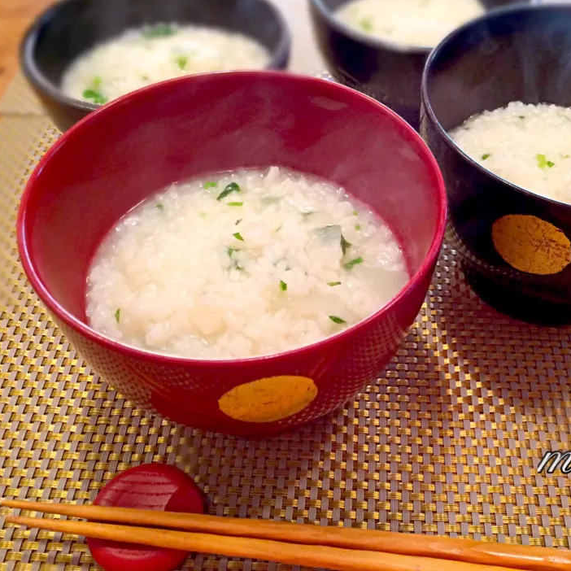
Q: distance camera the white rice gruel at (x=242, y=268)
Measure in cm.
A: Estimated at 26.2cm.
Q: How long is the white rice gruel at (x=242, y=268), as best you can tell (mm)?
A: About 93mm.
